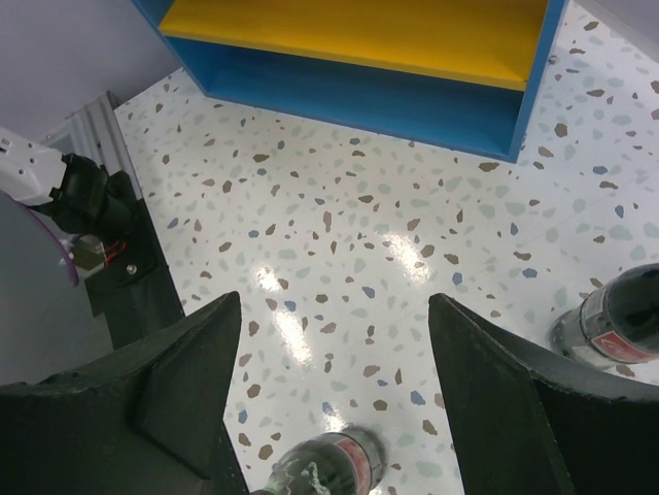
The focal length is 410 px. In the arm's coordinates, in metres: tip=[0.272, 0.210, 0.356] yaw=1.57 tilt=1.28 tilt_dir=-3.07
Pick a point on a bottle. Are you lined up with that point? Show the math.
Bottle: at (612, 330)
Where the gripper would land if lowered straight down: (406, 382)
Error right in the picture ≈ 0.158 m
Error up in the picture ≈ 0.018 m
Picture right, in the arm's axes = (cos(yaw), sin(yaw)) = (cos(1.57), sin(1.57)) = (0.001, 1.000)
Picture up, in the arm's axes = (-sin(yaw), cos(yaw)) = (-1.000, 0.001)
Move = error right × picture right + error up × picture up = 0.158 × (0.001, 1.000) + 0.018 × (-1.000, 0.001) = (-0.018, 0.158) m
New position = tip + move = (0.272, 0.210) + (-0.018, 0.158) = (0.254, 0.368) m
Distance to move = √((-0.018)² + 0.158²) = 0.159 m
Lined up (within 0.02 m)? 0.159 ≥ 0.02, so no
